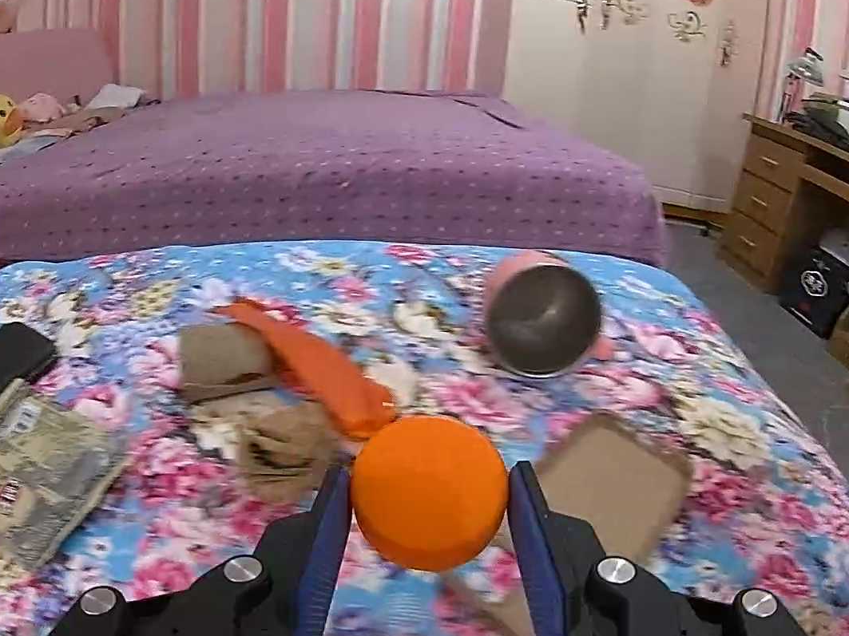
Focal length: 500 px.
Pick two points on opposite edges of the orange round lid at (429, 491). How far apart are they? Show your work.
Real span: about 3.8 cm
Edges: (429, 416), (429, 570)
Span in the image = 570 - 416 = 154 px
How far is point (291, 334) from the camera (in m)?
0.292
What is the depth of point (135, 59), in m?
2.150
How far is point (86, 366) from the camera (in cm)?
28.6
